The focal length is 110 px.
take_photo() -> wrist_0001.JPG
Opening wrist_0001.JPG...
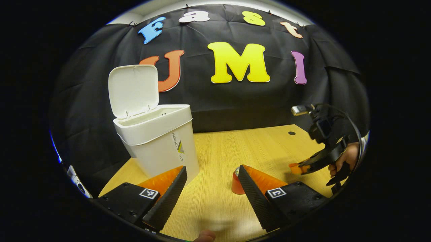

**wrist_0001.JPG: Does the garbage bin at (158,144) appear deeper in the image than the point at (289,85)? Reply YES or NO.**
NO

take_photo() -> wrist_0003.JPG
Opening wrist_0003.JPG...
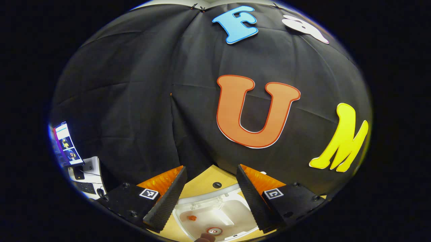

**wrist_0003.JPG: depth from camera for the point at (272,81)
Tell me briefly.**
Depth: 28.6 cm.

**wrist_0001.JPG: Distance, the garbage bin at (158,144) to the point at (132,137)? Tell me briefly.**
approx 5.9 cm

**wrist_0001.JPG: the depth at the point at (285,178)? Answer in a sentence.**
It's roughly 26.7 cm from the lens.

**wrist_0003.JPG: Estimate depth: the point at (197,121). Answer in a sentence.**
I'd say 50.0 cm.

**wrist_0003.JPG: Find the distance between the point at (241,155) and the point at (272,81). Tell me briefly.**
Somewhere around 33.4 cm.

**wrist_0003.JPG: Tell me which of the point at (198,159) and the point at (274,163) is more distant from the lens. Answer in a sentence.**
That would be the point at (198,159).

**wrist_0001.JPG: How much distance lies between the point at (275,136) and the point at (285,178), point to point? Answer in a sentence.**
It comes to 32.5 cm.

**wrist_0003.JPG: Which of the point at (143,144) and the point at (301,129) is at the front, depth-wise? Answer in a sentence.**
That would be the point at (301,129).

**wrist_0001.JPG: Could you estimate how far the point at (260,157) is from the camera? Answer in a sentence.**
The depth is 40.4 cm.

